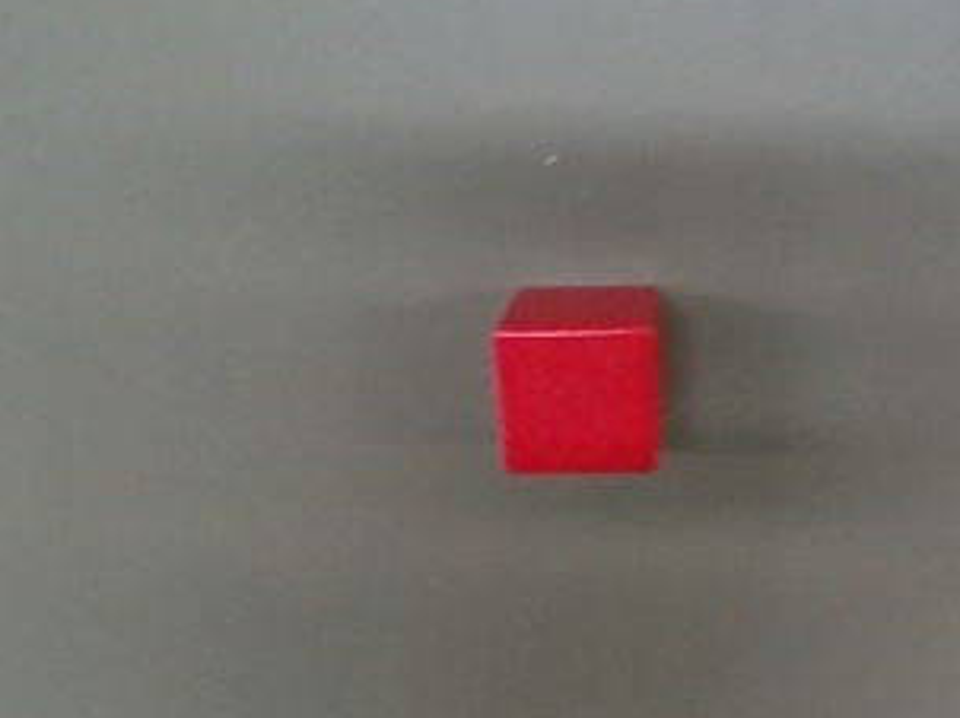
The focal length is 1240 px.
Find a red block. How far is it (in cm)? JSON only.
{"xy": [576, 347], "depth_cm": 37.4}
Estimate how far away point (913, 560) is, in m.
0.45
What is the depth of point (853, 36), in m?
0.39
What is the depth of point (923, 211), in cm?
40.4
